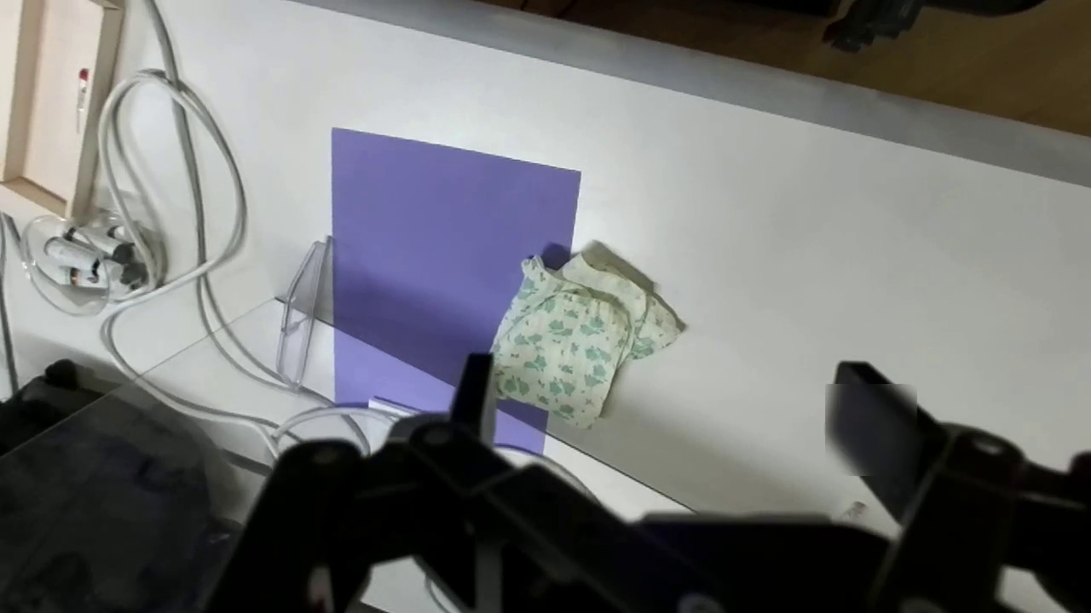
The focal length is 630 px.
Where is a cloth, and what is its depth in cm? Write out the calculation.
Pixel: (564, 344)
Opposite edges: (503, 399), (633, 266)
Apparent size = √((633 − 503)² + (399 − 266)²) = 186 px
Real size ≈ 19.3 cm
Distance = focal length × real size / apparent size = 630 × 19.3 / 186 = 65.4 cm
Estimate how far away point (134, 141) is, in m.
0.692
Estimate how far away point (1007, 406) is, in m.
0.556
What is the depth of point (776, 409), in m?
0.610
